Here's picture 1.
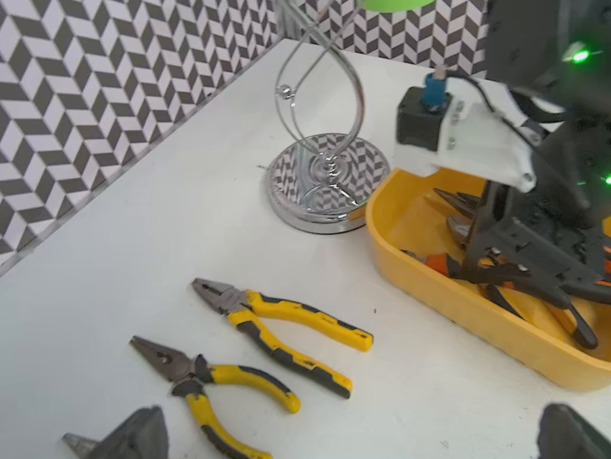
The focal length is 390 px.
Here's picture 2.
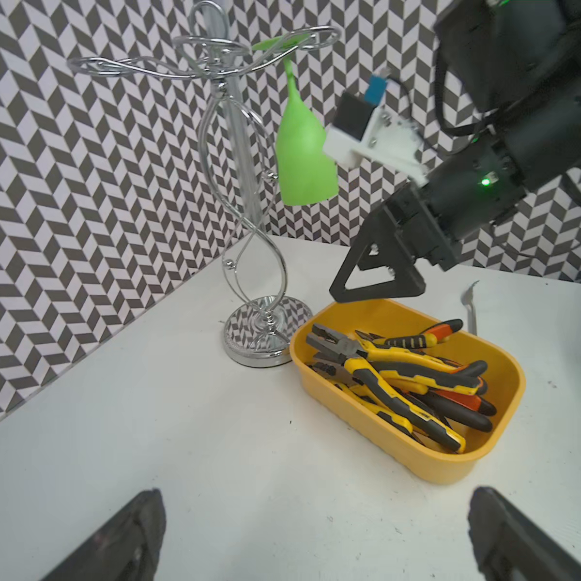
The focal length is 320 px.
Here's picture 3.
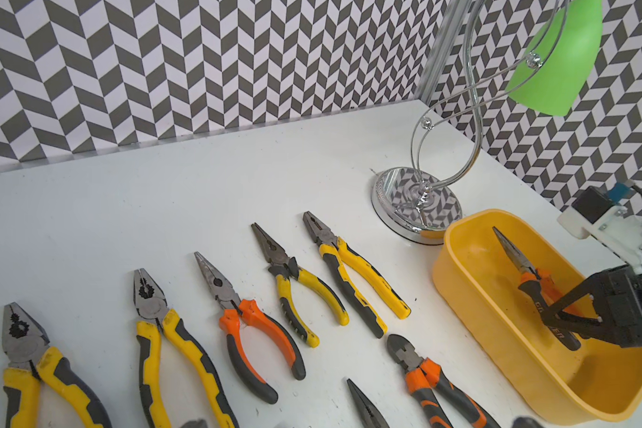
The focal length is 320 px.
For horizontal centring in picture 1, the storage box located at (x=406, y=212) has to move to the left.
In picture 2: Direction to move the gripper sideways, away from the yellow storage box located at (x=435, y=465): left.
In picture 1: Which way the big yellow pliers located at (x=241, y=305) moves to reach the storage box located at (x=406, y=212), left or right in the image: right.
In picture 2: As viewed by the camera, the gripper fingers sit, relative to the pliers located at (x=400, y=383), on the left.
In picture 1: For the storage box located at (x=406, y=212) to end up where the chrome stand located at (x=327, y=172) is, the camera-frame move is 8.5 cm to the left, 4.0 cm up and 2.4 cm forward.
